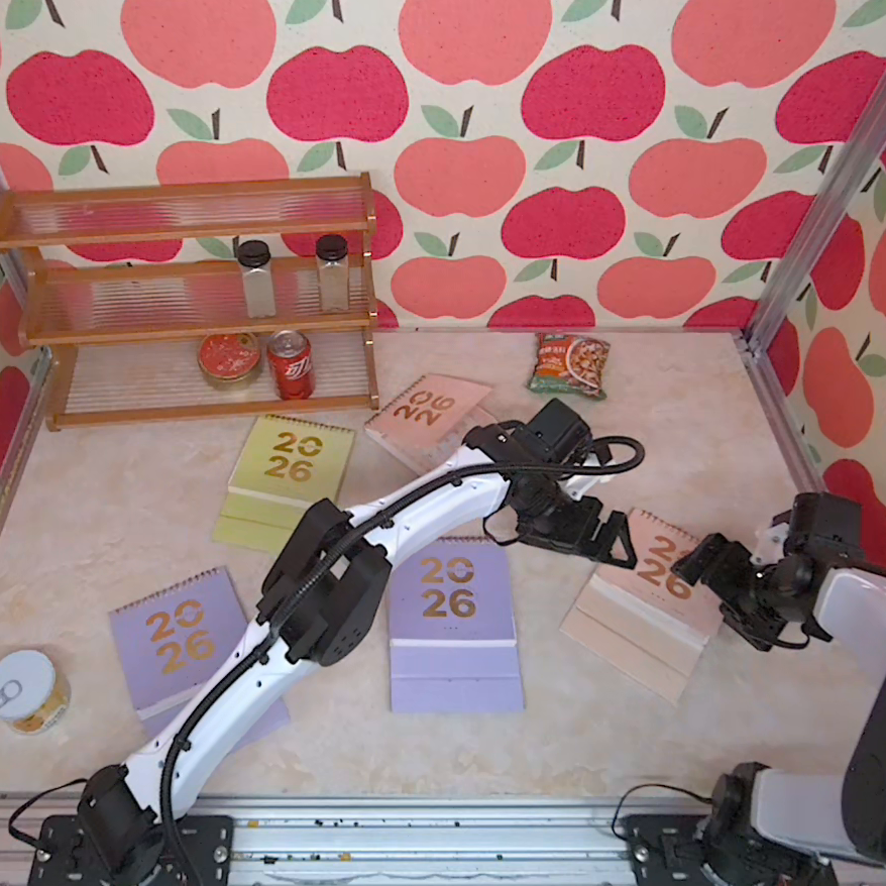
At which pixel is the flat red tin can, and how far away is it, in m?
(228, 359), 1.128 m
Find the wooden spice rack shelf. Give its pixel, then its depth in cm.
(234, 299), 100.8 cm
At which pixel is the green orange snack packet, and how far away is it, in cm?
(560, 363), 115.9 cm
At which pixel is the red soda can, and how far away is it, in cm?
(290, 348), 104.7 cm
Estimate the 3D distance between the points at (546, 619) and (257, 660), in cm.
41.6
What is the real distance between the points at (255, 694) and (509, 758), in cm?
33.4
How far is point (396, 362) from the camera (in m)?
1.194
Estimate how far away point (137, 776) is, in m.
0.661
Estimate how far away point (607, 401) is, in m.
1.130
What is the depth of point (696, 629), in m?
0.883
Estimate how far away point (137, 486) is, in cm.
104.6
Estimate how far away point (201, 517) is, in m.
1.010
